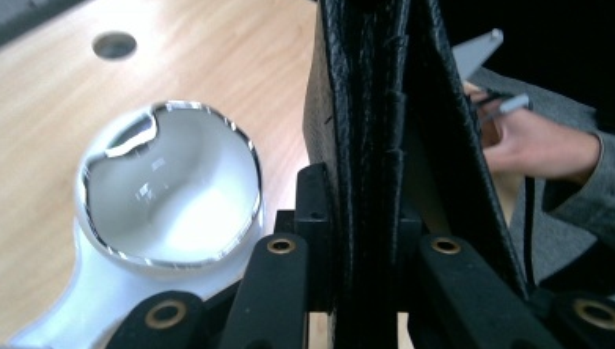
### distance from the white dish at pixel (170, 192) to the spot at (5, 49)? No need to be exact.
About 28 centimetres apart.

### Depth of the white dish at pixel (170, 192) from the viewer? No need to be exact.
It's roughly 32 centimetres from the lens.

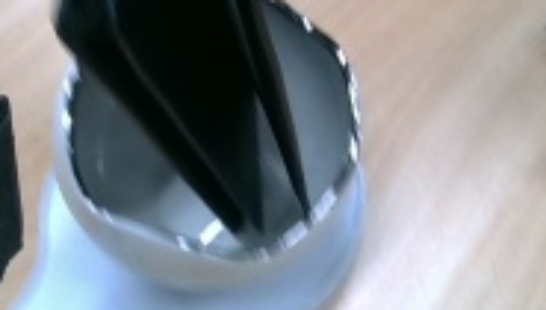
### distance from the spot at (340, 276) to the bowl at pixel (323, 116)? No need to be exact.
About 8 centimetres apart.

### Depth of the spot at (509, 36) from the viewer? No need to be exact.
It's roughly 41 centimetres from the lens.

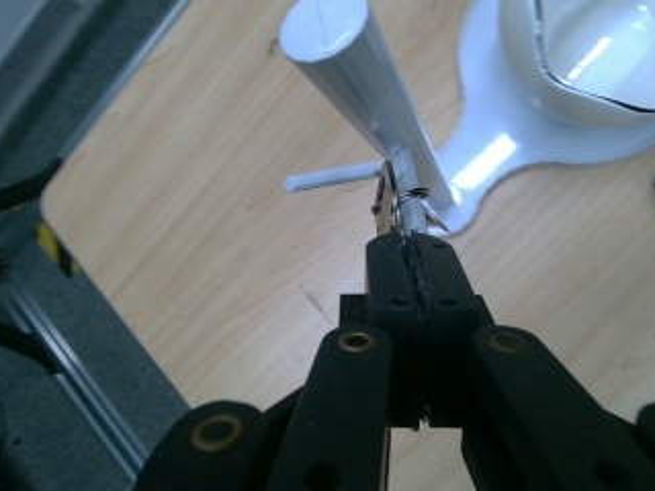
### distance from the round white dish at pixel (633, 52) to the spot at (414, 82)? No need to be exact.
About 15 centimetres apart.

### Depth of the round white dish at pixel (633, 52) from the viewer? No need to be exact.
It's roughly 28 centimetres from the lens.

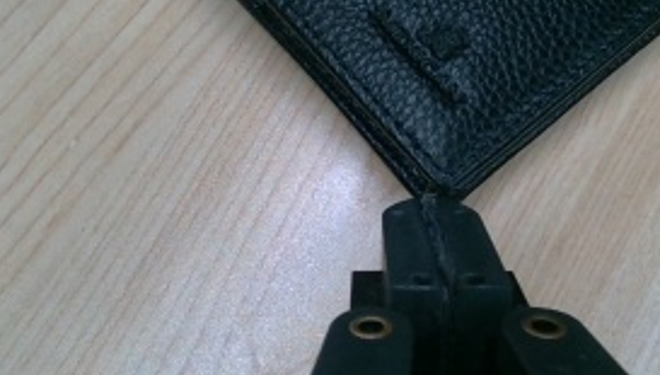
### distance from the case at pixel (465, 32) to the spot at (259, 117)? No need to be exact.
About 5 centimetres apart.

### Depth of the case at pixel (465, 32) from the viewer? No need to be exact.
It's roughly 11 centimetres from the lens.

